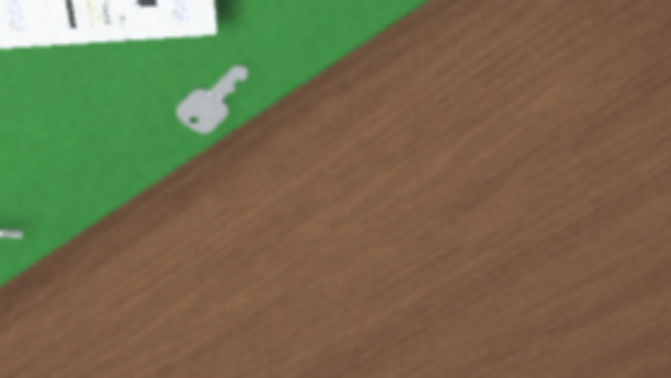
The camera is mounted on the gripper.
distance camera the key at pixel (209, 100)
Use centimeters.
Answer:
39.0
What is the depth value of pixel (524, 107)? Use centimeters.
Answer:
123.7
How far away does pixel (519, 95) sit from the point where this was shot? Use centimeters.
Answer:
122.5
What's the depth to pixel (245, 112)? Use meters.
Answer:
0.400
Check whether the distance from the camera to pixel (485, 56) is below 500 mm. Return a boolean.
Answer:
false
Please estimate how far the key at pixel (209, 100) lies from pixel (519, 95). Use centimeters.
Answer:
88.8
